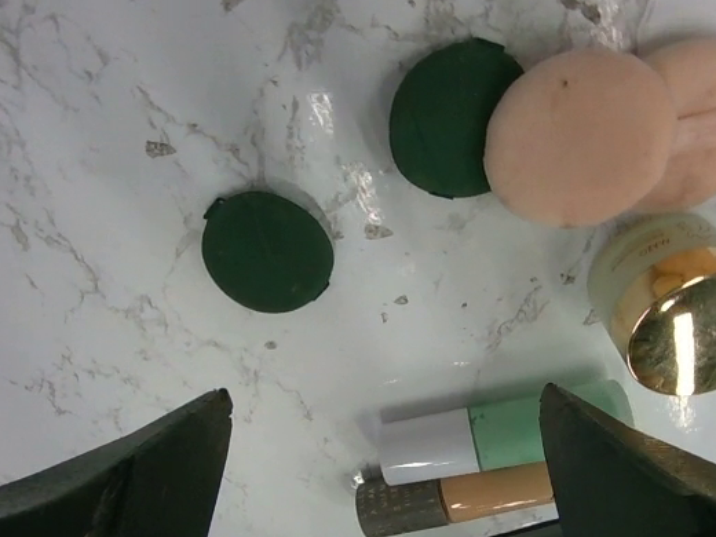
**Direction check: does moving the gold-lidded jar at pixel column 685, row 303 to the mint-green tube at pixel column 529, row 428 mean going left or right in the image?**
left

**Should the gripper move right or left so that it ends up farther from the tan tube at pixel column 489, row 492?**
left

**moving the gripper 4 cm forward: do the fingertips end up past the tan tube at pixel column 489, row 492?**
yes

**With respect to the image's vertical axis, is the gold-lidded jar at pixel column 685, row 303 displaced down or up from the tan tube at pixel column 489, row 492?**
up

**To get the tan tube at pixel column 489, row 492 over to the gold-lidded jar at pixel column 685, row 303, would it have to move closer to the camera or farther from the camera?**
closer

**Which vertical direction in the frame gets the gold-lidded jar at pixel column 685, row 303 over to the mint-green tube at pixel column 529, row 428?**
down

